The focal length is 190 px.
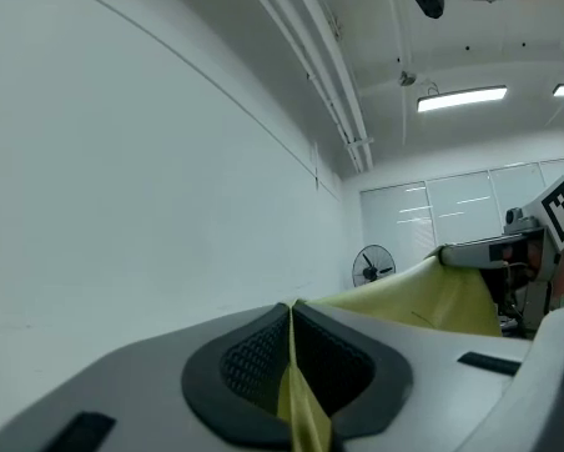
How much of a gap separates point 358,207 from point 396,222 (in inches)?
24.35

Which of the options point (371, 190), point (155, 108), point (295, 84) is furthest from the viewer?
point (371, 190)

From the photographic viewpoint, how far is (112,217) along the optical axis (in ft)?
1.40

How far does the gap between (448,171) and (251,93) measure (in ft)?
9.58

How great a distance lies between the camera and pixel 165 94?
0.56 metres

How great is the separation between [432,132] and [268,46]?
274.7 cm

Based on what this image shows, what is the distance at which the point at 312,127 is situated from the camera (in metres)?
2.13

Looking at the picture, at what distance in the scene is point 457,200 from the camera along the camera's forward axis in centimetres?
210.0

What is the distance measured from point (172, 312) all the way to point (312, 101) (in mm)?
2828

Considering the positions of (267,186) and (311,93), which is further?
(311,93)

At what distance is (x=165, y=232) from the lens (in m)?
0.57

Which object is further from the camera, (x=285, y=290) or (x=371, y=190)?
(x=371, y=190)

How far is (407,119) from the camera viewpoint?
8.146 feet

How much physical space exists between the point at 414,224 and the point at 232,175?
2671mm

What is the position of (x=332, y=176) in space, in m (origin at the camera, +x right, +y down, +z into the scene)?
(0.735, -0.714, 2.610)

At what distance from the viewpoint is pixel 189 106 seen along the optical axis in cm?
66.4

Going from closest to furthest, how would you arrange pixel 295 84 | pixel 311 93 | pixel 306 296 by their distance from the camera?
pixel 306 296, pixel 295 84, pixel 311 93

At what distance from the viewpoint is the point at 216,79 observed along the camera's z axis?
803 mm

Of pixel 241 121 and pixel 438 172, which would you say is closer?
pixel 241 121

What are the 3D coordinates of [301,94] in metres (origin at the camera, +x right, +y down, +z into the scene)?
(0.240, -1.633, 2.010)

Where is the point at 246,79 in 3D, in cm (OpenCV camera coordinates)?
(-24.6, -100.1, 106.1)

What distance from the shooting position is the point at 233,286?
81.4 cm

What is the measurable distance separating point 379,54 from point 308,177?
78.70 inches
